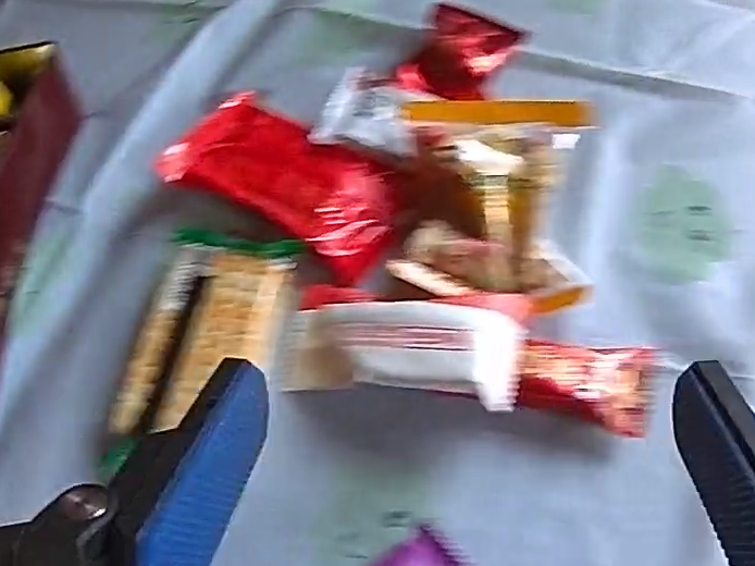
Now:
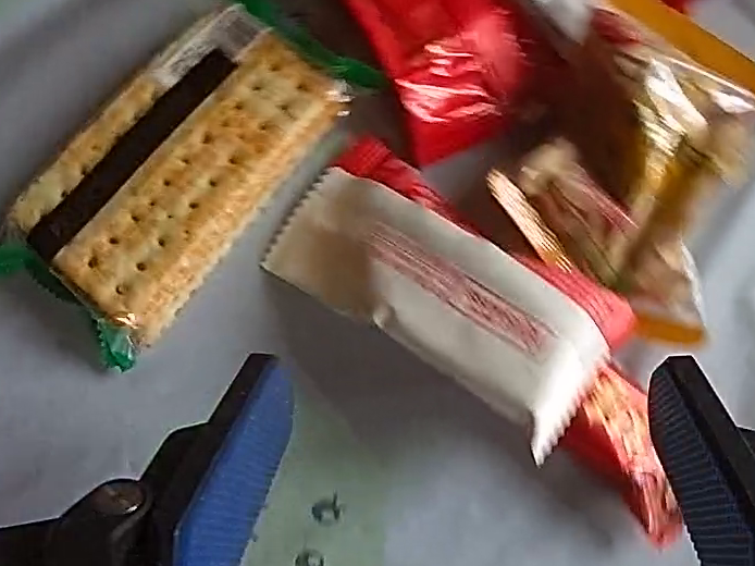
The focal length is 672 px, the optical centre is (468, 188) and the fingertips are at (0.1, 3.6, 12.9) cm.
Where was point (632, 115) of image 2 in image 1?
[462, 182]
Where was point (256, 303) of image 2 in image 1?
[290, 415]
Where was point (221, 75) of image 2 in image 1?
[203, 288]
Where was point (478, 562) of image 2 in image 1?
[514, 509]
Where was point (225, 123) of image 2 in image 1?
[216, 314]
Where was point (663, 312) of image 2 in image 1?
[550, 291]
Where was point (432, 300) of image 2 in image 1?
[390, 350]
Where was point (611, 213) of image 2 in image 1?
[480, 248]
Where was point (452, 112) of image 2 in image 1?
[353, 241]
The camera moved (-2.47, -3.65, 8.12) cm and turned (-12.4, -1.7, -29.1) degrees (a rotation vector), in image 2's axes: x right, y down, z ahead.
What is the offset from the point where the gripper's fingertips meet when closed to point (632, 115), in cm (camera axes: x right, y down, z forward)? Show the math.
Match in image 1: (462, 182)
Lens distortion: small
With the camera's turn undone = (462, 182) rotated by (12.4, 1.7, 29.1) degrees = (522, 43)
Disparity in x = 522 − 632 = -110 px
Pixels from centre = 522 − 468 = 54 px
Depth = (focal length × move right − pixels from centre × move ahead) ÷ disparity = (672 × (-2.47) − 54 × 8.12) ÷ (-110) = (-1659.84 − 438.48) ÷ (-110) = -2098.32 ÷ (-110) = 19.1 cm
Right of the camera = (x − centre x) × depth ÷ focal length = (632 − 468) × 19.1 ÷ 672 = 4.7 cm
Down from the camera = (y − centre y) × depth ÷ focal length = (115 − 188) × 19.1 ÷ 672 = -2.1 cm
Offset = (right, down, depth) − fingertips = (4.7, -2.1, 19.1) − (0.1, 3.6, 12.9) = (4.6, -5.7, 6.2) cm
Would the fingertips close on that exact spot? no
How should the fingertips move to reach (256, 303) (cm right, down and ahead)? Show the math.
Match in image 1: (290, 415)
Lens distortion: noticeable, but triangulation still works here
With the camera's turn undone = (290, 415) rotated by (12.4, 1.7, 29.1) degrees = (267, 163)
Disparity in y = 163 − 303 = -140 px
Pixels from centre = 163 − 188 = -25 px
Depth = (focal length × move down − pixels from centre × move ahead) ÷ disparity = (672 × (-3.65) − (-25) × 8.12) ÷ (-140) = (-2452.8 − (-203)) ÷ (-140) = -2249.8 ÷ (-140) = 16.1 cm
Right of the camera ≈ -5.3 cm
Down from the camera ≈ 2.9 cm
Offset = (right, down, depth) − fingertips = (-5.3, 2.9, 16.1) − (0.1, 3.6, 12.9) = (-5.4, -0.7, 3.2) cm
Would the fingertips close on that exact spot? no
